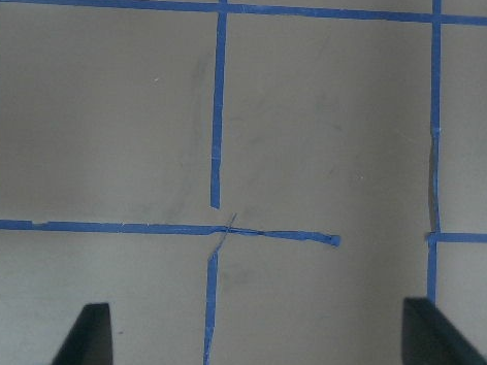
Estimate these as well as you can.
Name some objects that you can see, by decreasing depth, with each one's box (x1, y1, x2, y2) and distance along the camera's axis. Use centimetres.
- blue tape: [430, 21, 442, 138]; 52.4 cm
- blue tape: [431, 129, 442, 232]; 51.9 cm
- blue tape: [427, 237, 437, 303]; 51.9 cm
- blue tape: [227, 4, 432, 23]; 51.3 cm
- blue tape: [210, 13, 227, 208]; 51.0 cm

